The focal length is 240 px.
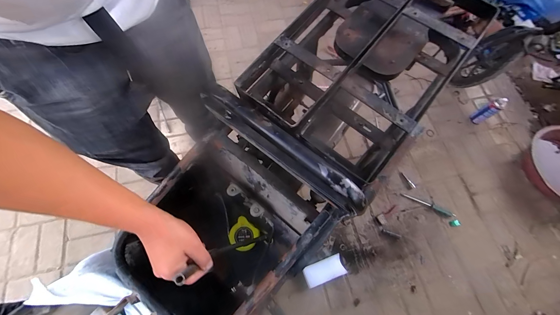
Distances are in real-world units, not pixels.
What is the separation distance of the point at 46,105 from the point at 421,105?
0.69 metres

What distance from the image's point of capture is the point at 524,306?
0.90 metres

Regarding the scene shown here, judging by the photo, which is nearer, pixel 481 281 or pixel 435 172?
pixel 481 281

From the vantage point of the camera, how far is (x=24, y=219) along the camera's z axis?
1.00 m

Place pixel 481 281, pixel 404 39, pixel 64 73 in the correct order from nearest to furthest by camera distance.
pixel 64 73 → pixel 404 39 → pixel 481 281

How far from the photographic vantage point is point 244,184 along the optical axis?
1.619 ft

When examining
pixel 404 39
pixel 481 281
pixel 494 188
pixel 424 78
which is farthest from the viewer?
pixel 424 78

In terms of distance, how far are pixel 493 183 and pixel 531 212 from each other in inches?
6.59

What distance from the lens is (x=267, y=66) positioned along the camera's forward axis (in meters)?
0.57

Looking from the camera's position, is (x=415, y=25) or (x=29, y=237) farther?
(x=29, y=237)

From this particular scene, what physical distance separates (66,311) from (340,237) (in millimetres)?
886

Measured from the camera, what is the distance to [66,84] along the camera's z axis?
0.38m

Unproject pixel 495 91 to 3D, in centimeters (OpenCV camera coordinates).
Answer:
(115.2, -35.6, 129.4)

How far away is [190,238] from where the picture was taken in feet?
1.15

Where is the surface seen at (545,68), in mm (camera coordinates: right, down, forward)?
(1489, -499, 1354)

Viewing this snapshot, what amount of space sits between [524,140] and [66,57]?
168.7 cm

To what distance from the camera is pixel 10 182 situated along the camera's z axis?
22.6 cm

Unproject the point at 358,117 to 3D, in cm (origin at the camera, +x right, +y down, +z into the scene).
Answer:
(17.2, -8.7, 53.1)

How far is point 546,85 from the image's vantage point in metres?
1.25

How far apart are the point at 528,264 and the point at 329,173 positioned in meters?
1.18

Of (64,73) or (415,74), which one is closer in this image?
(64,73)

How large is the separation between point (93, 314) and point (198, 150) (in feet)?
1.00

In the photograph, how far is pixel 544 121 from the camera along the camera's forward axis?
4.124 feet
